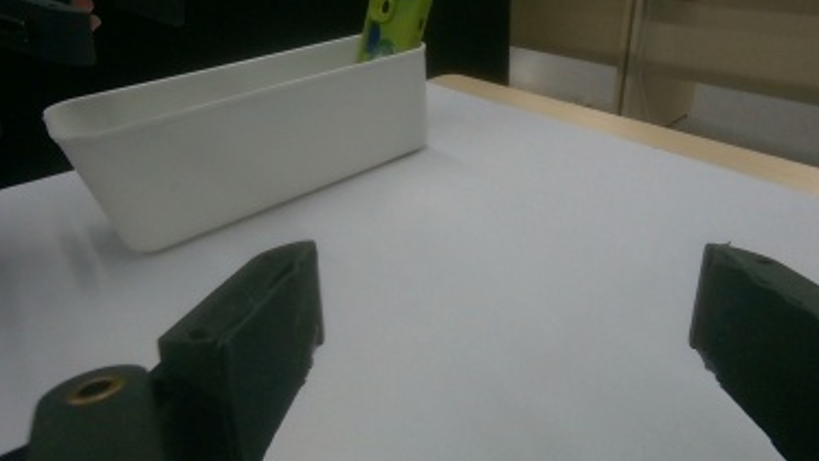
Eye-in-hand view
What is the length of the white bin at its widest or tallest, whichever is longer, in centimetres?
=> 25.7cm
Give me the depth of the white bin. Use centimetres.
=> 32.3cm
